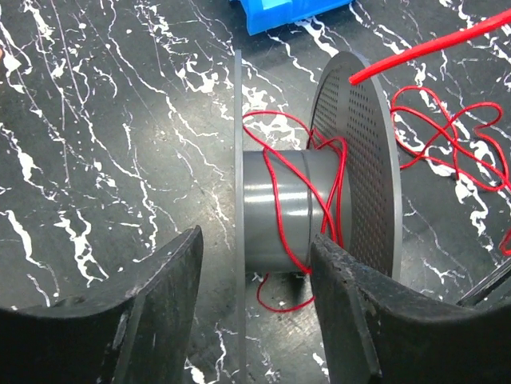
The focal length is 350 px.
If the hand sits mid-frame, which side of it, left or right, has less room to spare because of the perforated flange @ (351, 116)?
Answer:
right
Which side of the perforated flange @ (351, 116) do I put my fingers on to slide it farther from the gripper, left or right, in the camera view?
Answer:
left
